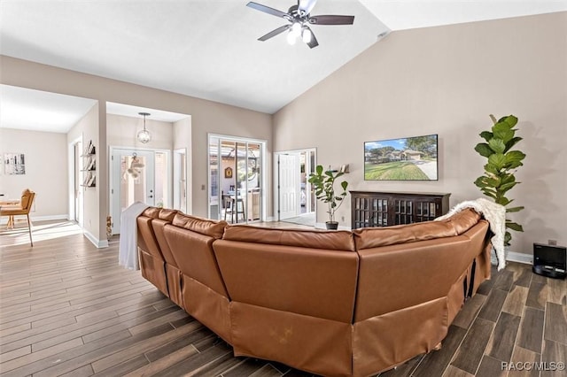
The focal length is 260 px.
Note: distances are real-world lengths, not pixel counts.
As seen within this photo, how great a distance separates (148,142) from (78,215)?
3.13 m

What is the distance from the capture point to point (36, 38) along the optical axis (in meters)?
3.74

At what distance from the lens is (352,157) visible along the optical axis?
610 cm

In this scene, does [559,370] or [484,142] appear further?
[484,142]

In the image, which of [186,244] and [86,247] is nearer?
[186,244]

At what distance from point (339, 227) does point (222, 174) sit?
131 inches

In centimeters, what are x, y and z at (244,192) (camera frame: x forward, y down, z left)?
(739, 11, 108)

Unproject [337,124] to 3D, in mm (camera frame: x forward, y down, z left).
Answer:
(6336, -1541, -1286)

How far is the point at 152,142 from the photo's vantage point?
21.6 feet

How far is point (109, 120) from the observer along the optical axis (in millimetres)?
5914

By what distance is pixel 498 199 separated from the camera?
12.5ft

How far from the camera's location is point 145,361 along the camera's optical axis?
1.85m

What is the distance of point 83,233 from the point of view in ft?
19.8

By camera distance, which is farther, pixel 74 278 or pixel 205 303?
pixel 74 278

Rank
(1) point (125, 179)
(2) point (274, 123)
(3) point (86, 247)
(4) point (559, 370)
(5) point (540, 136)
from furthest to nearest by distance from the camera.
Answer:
(2) point (274, 123)
(1) point (125, 179)
(3) point (86, 247)
(5) point (540, 136)
(4) point (559, 370)

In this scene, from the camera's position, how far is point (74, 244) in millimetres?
5055

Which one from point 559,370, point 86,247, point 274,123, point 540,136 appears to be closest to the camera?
point 559,370

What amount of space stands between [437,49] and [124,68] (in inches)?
222

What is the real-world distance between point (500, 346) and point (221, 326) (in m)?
2.11

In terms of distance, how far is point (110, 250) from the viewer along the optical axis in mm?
4734

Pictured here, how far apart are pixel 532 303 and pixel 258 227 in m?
2.98

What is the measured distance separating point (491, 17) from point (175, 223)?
18.1ft

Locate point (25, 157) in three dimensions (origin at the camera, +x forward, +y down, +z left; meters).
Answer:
(7.48, -0.87, 7.32)
